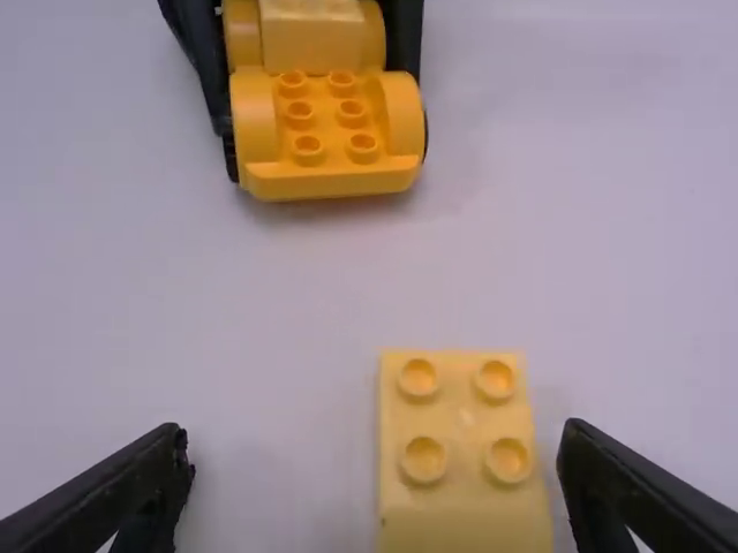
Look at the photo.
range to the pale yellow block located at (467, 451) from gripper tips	0.8 inches
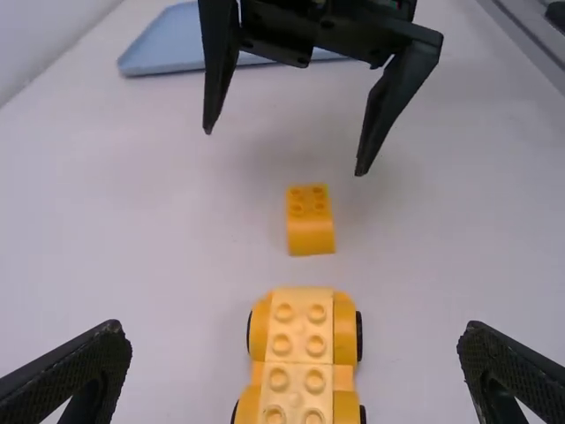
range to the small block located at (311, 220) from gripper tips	5.7 inches
